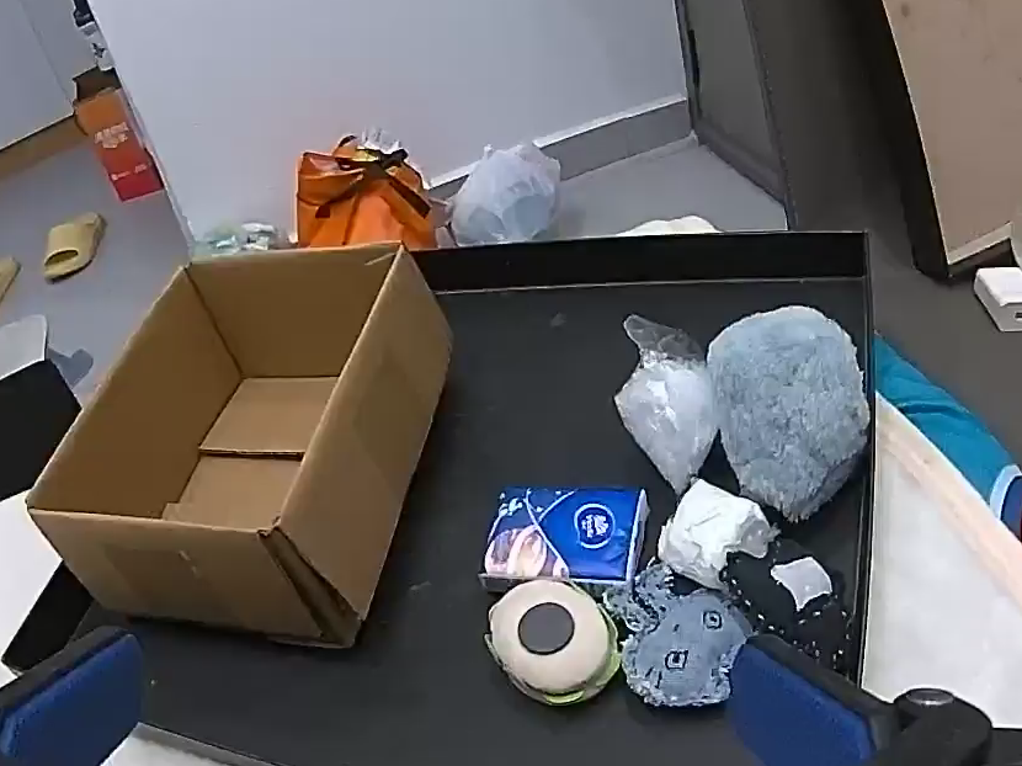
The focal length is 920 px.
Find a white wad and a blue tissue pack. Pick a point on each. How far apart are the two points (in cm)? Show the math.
White wad: pixel (712, 532), depth ~ 38.0 cm
Blue tissue pack: pixel (564, 536), depth ~ 41.6 cm
Offset in the image plane ~ 6.0 cm
Depth offset = 41.6 - 38.0 = 3.6 cm
Straight-line distance = sqrt(offset in the image plane**2 + depth offset**2) = sqrt(6.0**2 + 3.6**2) = 7.0 cm
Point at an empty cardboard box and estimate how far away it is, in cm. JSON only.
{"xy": [238, 456], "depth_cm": 54.1}
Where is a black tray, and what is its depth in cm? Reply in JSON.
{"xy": [484, 751], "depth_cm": 37.2}
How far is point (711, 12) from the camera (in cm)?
136.0
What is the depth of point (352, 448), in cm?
42.8
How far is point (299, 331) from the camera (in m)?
0.55
